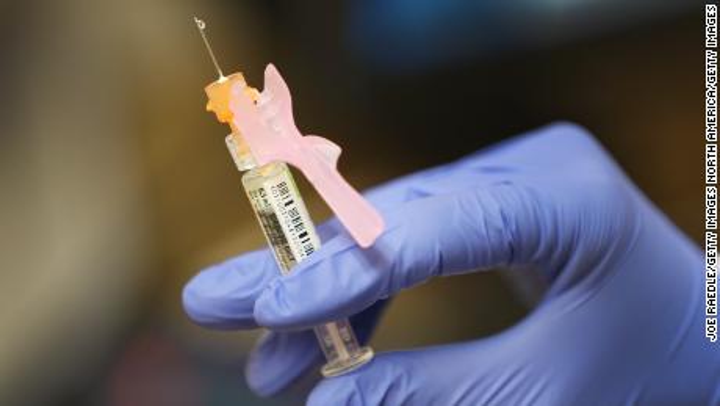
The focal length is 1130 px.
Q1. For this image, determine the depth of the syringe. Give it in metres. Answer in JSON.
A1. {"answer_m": 0.31}

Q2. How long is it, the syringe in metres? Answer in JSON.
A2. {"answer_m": 0.10}

